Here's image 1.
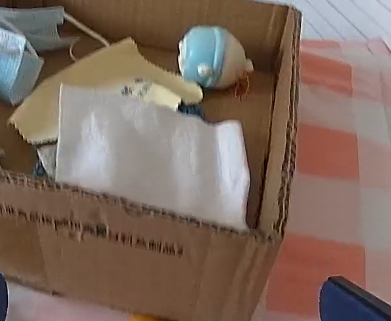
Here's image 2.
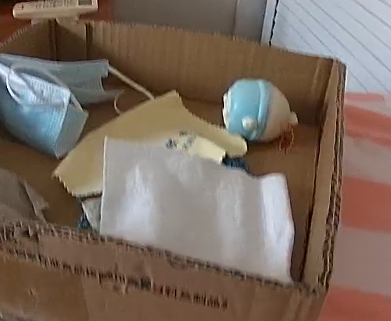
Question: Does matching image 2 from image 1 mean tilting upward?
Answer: Yes

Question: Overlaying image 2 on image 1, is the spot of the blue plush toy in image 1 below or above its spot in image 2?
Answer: Above

